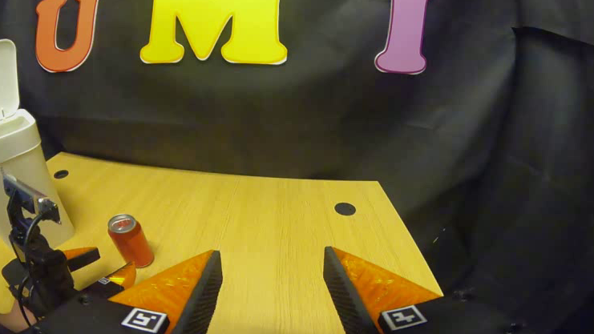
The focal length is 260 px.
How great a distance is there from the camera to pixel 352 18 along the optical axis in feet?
1.562

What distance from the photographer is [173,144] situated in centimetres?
63.4

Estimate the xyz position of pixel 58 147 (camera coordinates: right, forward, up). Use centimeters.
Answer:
(-81.3, 59.6, 4.3)

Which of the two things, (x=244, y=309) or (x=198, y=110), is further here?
(x=198, y=110)

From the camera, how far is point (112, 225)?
0.329 m

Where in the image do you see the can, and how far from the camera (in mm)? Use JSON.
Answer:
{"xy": [130, 240], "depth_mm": 336}

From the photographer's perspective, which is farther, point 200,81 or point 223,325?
point 200,81

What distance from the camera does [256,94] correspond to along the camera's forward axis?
56.5 centimetres

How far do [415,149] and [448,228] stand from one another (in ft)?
1.264

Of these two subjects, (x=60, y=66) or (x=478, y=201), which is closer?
(x=60, y=66)

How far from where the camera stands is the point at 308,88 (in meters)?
0.564

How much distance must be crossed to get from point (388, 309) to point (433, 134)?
0.693 meters

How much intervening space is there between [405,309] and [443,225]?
0.942 m

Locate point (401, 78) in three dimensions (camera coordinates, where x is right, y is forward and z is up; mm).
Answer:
(263, 564, 239)

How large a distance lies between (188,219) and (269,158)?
28.1cm

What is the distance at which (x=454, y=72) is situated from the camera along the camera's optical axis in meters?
0.561

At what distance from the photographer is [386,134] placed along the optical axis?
2.155ft

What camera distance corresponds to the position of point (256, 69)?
20.93 inches
